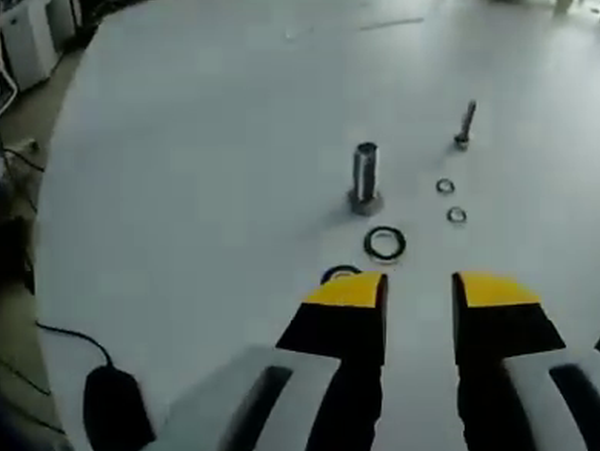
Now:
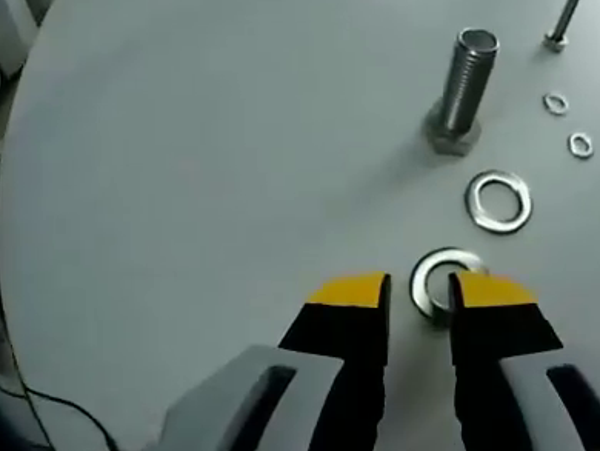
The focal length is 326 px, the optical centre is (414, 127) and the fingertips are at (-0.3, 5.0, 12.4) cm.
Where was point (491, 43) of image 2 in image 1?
[373, 152]
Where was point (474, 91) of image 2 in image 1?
[368, 179]
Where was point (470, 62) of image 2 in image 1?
[362, 162]
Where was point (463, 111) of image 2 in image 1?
[365, 189]
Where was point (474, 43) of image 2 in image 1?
[364, 152]
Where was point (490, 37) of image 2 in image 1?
[373, 148]
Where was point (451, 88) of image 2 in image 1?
[356, 176]
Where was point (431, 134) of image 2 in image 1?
[351, 200]
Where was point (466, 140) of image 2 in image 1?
[372, 206]
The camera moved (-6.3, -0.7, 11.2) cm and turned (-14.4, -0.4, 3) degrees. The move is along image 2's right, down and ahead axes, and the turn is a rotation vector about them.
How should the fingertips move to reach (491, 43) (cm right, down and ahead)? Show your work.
Same point in image 1: (373, 152)
Lens distortion: small
Without the rotation = (373, 152) rotated by (14.4, 0.4, -3) degrees = (374, 72)
Shift in x = 374 − 491 = -117 px
Pixels from centre = 374 − 414 = -40 px
Depth = (focal length × move right − pixels from centre × move ahead) / shift = (326 × (-6.3) − (-40) × 11.2) / (-117) = (-2053.8 − (-448)) / (-117) = -1605.8 / (-117) = 13.7 cm
Right of the camera ≈ 3.4 cm
Down from the camera ≈ -3.7 cm
From the fingertips = (right, down, depth) − fingertips = (3.4, -3.7, 13.7) − (-0.3, 5.0, 12.4) = (3.7, -8.7, 1.3) cm
Between the fingers? no
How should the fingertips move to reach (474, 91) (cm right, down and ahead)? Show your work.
Same point in image 1: (368, 179)
Lens distortion: small
Without the rotation = (368, 179) rotated by (14.4, 0.4, -3) degrees = (371, 99)
Shift in x = 371 − 474 = -103 px
Pixels from centre = 371 − 414 = -43 px
Depth = (focal length × move right − pixels from centre × move ahead) / shift = (326 × (-6.3) − (-43) × 11.2) / (-103) = (-2053.8 − (-481.6)) / (-103) = -1572.2 / (-103) = 15.3 cm
Right of the camera = (x − centre x) × depth / focal length = (474 − 414) × 15.3 / 326 = 2.8 cm
Down from the camera = (y − centre y) × depth / focal length = (91 − 127) × 15.3 / 326 = -1.7 cm
From the fingertips = (right, down, depth) − fingertips = (2.8, -1.7, 15.3) − (-0.3, 5.0, 12.4) = (3.1, -6.7, 2.9) cm
Between the fingers? no
